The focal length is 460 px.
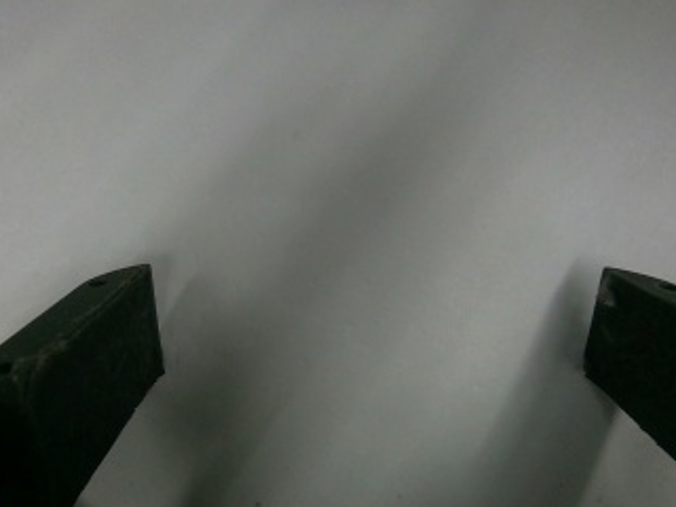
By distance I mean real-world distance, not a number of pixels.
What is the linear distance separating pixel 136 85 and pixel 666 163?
129mm

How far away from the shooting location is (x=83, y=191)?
10.6cm

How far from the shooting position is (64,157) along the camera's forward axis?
4.24 inches

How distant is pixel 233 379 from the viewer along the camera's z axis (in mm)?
95

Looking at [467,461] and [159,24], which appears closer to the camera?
[467,461]

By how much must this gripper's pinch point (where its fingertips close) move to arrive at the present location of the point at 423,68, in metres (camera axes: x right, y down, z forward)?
(0.013, -0.054, 0.001)

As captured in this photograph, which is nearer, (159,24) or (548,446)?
(548,446)

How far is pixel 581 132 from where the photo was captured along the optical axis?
0.11 meters

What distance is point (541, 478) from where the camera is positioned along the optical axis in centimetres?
9.1

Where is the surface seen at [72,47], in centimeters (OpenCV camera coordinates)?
(-6.8, -5.3, 11.6)

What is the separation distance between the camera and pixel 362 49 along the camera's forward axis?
116 millimetres

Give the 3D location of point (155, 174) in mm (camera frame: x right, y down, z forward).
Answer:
(-43, -19, 107)

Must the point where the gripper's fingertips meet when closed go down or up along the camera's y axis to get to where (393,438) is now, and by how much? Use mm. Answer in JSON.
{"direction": "down", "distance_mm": 30}

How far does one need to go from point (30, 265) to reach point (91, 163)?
1.06 inches

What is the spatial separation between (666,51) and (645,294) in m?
0.08

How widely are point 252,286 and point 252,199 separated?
0.02 meters

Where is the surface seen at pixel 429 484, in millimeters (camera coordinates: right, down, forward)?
(18, 46, 90)

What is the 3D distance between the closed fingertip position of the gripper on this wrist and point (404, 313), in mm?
17

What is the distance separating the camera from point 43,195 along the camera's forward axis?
0.345 ft

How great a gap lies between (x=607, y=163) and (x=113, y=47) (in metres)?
0.12

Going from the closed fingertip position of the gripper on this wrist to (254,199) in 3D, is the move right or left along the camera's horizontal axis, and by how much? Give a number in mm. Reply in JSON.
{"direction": "left", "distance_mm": 27}

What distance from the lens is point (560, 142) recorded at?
0.11 metres

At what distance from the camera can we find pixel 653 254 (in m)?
0.10

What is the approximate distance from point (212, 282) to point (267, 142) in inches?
1.40
